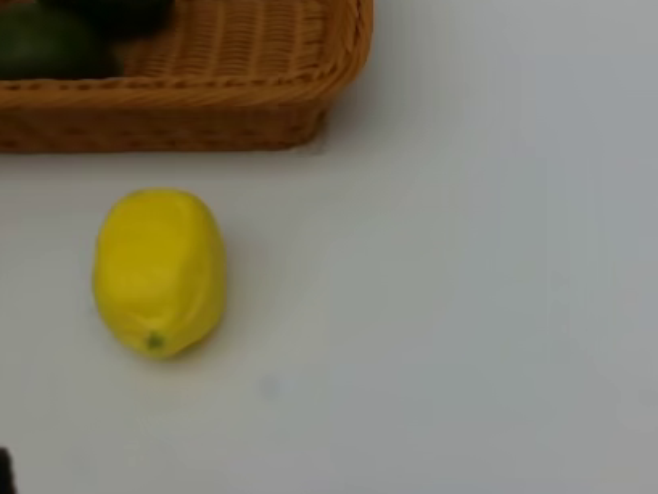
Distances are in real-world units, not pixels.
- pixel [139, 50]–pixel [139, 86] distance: 13.2cm.
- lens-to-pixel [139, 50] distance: 60.8cm.
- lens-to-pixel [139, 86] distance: 48.5cm.
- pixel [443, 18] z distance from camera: 60.3cm.
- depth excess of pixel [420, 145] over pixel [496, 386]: 10.2cm.
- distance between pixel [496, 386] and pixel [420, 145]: 15.7cm.
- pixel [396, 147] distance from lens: 53.2cm.
